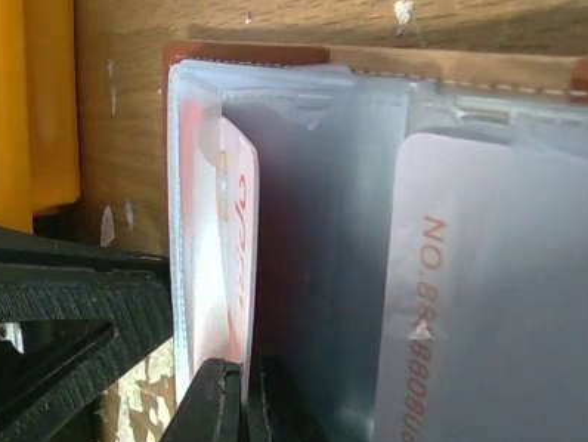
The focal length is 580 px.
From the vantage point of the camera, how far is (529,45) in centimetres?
6.3

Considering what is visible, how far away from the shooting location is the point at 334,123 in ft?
0.285

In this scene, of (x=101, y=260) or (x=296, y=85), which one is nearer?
(x=296, y=85)

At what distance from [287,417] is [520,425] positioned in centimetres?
2.8

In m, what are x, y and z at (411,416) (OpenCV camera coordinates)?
(0.012, 0.021, 0.065)

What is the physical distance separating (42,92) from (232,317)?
15.0 centimetres

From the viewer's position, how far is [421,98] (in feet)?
0.238

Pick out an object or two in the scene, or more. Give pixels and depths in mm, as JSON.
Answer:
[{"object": "white card", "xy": [506, 339], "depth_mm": 54}]

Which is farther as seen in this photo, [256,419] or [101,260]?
[101,260]

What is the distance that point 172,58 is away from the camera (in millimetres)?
140

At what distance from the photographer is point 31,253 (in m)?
0.141

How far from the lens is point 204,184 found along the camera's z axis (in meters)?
0.107

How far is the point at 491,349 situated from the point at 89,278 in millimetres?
103

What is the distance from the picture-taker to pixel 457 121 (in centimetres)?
6.3

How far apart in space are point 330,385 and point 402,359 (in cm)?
2.6

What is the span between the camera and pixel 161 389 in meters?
0.178

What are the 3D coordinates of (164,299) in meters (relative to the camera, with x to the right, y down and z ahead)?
(-0.031, 0.019, 0.138)

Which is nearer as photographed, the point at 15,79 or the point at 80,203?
the point at 15,79
